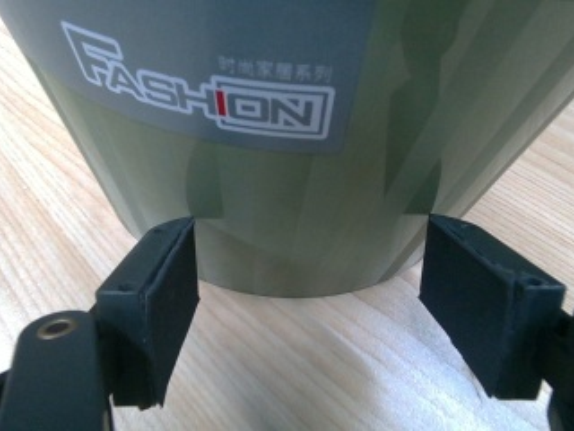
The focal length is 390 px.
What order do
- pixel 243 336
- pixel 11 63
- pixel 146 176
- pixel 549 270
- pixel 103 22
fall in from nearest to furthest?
pixel 103 22 < pixel 146 176 < pixel 243 336 < pixel 549 270 < pixel 11 63

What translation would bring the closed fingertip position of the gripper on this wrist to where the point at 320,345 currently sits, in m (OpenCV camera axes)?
(0.004, 0.033, 0.012)

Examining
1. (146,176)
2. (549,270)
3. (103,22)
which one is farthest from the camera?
(549,270)

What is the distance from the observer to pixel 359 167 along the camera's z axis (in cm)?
8.1

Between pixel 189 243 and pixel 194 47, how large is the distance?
0.041 metres

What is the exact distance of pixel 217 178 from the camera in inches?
3.38

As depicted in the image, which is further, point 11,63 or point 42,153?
point 11,63

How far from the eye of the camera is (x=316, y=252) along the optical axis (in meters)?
0.109

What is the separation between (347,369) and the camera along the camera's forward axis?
0.121 metres

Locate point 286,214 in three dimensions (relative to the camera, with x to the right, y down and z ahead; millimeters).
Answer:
(0, 0, 94)

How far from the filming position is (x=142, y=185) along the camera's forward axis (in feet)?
0.276

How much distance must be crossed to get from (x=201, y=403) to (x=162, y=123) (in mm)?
81

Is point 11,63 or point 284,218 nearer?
point 284,218

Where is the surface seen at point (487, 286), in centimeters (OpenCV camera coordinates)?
(3.8, 1.3, 7.4)

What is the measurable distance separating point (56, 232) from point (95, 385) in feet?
0.362

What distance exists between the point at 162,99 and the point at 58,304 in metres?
0.089

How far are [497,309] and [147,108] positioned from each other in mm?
75

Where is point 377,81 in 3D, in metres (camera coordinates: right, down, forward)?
(0.015, -0.022, 0.064)

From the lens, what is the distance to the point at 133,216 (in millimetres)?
102

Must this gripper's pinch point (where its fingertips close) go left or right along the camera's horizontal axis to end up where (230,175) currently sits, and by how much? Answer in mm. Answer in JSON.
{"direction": "left", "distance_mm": 19}

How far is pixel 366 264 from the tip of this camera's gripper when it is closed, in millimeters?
19

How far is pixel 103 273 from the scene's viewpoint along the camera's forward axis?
13.2 cm

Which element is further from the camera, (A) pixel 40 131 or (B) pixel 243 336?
(A) pixel 40 131

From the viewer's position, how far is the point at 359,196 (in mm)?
90

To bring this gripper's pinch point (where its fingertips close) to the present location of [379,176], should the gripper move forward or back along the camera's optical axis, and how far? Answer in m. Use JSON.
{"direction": "back", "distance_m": 0.028}

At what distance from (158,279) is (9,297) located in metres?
0.089

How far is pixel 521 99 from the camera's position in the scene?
0.247ft
